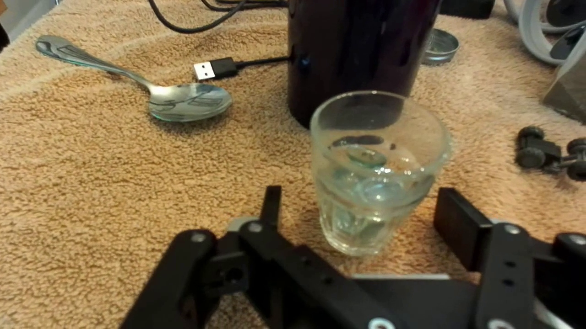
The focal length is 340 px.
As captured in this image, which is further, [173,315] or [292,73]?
[292,73]

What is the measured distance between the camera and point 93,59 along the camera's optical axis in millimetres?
257

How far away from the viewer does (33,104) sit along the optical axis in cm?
21.7

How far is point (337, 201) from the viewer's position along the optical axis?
128 millimetres

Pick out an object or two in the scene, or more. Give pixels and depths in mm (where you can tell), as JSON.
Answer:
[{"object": "metal lid", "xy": [439, 46], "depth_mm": 284}, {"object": "USB plug", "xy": [214, 68], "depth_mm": 245}, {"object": "black cup", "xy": [356, 55], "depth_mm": 169}, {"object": "glass cup", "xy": [375, 182]}, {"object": "spoon", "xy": [190, 102], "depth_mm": 203}]

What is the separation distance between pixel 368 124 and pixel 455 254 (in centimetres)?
6.7

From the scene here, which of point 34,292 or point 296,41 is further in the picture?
point 296,41

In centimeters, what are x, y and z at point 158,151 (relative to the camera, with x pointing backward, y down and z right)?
(-19.5, -0.8, -7.9)

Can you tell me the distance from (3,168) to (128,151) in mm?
65

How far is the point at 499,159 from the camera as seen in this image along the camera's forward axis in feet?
0.64

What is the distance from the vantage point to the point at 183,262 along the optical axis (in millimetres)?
99

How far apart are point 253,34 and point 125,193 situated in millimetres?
176

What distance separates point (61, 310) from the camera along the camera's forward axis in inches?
5.30

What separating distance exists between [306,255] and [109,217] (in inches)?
4.58

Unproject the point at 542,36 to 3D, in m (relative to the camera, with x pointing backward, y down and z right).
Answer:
(-0.289, -0.111, 0.213)

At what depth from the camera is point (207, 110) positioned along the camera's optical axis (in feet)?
0.65

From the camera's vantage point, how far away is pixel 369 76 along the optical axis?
177 mm
